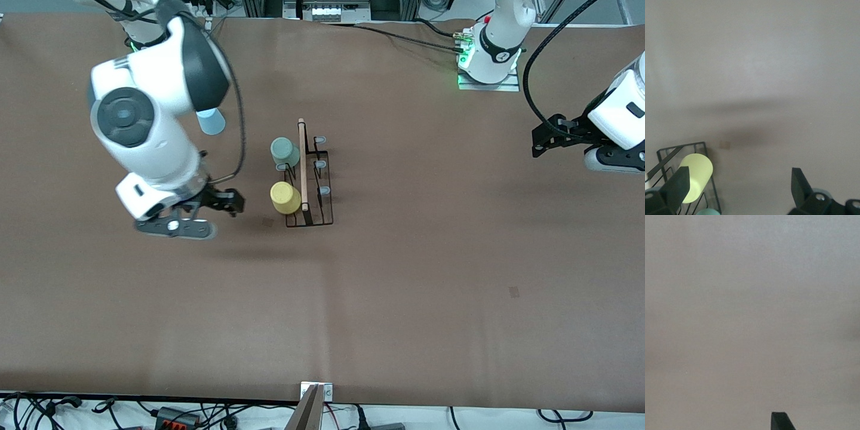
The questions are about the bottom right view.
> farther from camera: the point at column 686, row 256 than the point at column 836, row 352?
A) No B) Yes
A)
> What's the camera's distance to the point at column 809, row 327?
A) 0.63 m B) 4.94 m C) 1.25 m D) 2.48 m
A)
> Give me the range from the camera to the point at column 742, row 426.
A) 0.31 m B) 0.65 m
B)
